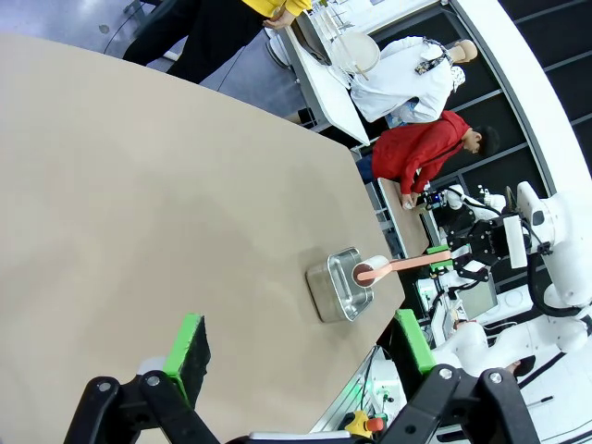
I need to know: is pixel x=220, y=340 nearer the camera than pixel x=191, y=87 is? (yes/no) Yes.
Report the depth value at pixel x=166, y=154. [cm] 41.2 cm.
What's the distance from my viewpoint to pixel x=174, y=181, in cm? 41.1 cm.
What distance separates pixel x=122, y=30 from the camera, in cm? 148.4 cm.
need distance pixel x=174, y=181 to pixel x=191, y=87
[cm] 20.0 cm.
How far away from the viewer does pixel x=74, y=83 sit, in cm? 30.9 cm.
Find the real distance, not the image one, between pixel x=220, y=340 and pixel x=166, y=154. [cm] 24.8 cm.
